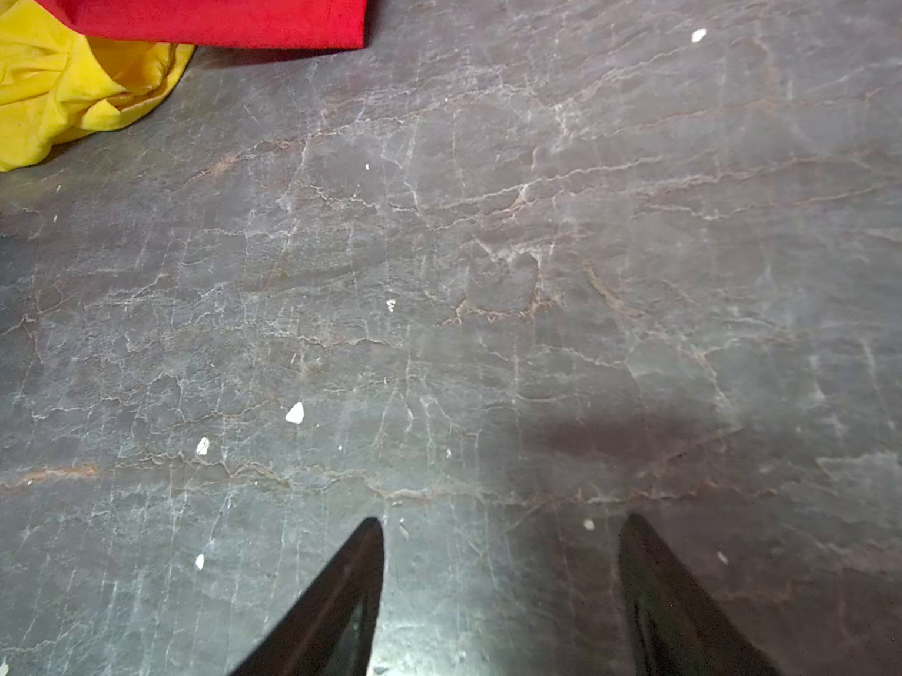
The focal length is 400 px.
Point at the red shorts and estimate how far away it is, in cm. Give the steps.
Pixel: (213, 7)
Edge pixels: (46, 9), (367, 9)
Apparent size = 367 − 46 = 321 px
Physical size ≈ 18.9 cm
Depth = focal length × physical size ÷ apparent size = 400 × 18.9 ÷ 321 = 23.6 cm
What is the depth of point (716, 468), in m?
0.124
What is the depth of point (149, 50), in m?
0.290
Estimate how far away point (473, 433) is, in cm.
14.8
